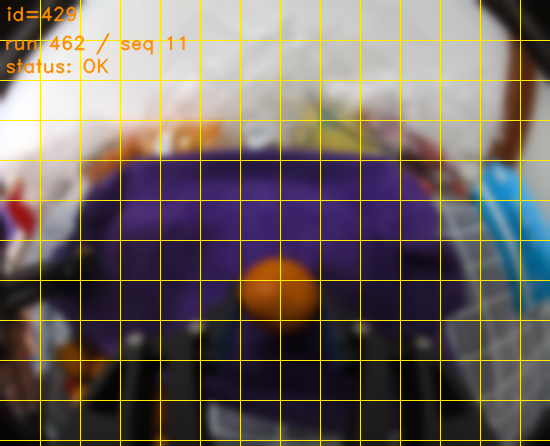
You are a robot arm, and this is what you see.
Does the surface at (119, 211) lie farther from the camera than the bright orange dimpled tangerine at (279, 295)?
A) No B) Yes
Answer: B)
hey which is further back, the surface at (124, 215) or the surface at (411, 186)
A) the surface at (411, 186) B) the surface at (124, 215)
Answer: B)
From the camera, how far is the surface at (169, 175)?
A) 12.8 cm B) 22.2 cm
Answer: B)
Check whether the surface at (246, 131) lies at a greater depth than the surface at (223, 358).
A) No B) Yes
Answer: B)
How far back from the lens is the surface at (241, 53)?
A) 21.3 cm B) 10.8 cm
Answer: A)
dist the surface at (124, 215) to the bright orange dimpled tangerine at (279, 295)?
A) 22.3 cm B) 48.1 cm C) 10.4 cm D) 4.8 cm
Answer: A)
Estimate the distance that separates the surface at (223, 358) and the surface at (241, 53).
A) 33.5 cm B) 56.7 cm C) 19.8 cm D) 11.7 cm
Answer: A)
